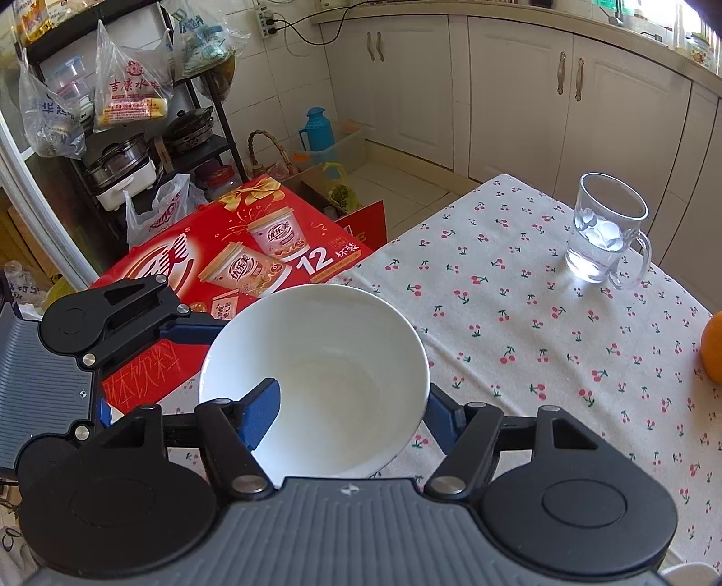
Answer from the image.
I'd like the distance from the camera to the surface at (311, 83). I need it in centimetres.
Depth: 145.1 centimetres.
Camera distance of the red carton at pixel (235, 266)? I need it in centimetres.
About 43.7 centimetres.
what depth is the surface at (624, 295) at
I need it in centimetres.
Its depth is about 28.0 centimetres.
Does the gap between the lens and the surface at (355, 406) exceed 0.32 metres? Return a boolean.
False
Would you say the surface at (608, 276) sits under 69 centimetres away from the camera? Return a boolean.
True
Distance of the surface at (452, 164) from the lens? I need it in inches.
About 51.0 inches from the camera.
